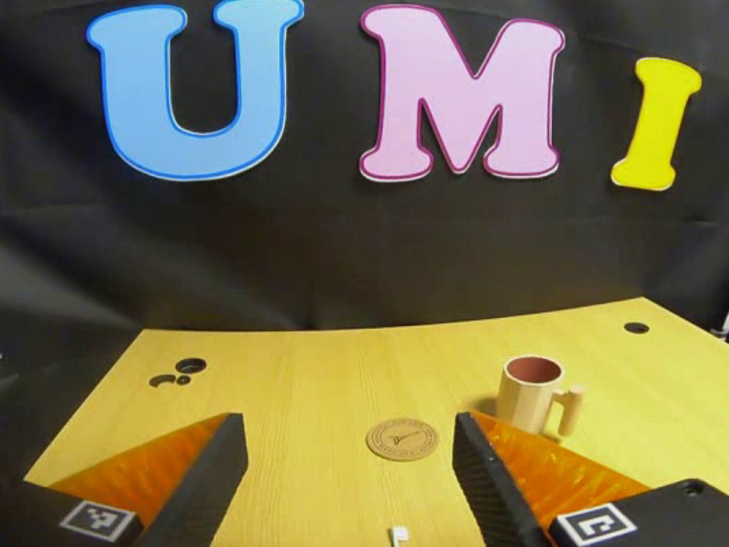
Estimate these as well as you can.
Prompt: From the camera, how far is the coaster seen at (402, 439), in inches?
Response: 20.7 in

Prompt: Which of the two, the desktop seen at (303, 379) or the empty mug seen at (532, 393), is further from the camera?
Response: the desktop

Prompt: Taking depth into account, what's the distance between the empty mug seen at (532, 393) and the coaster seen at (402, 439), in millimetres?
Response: 175 mm

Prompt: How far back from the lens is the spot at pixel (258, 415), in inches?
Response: 22.4 in

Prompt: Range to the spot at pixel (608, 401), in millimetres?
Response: 561 mm

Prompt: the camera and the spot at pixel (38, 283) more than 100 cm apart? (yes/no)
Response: no

